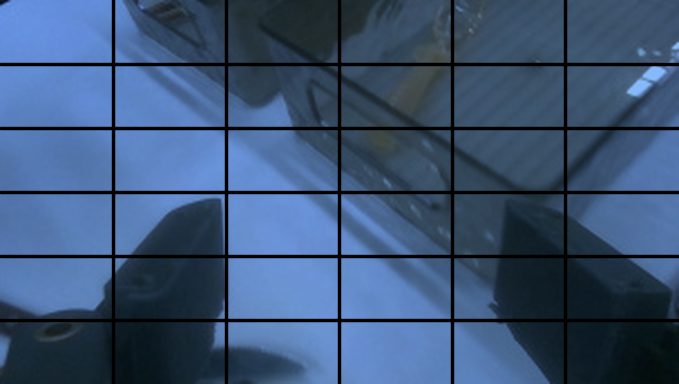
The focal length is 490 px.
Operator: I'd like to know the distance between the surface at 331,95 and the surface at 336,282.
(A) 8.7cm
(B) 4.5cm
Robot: A
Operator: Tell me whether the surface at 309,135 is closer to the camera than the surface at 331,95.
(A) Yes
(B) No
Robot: B
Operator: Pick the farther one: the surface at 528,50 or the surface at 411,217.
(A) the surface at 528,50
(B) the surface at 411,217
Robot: A
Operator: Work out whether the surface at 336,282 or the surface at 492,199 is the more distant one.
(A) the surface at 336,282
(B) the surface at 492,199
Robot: A
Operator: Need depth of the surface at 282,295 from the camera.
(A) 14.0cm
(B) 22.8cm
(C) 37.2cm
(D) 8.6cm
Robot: B
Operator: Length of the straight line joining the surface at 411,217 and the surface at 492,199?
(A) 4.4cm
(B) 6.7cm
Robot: B
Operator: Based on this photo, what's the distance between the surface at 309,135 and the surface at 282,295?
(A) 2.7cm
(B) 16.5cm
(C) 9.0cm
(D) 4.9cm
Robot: C
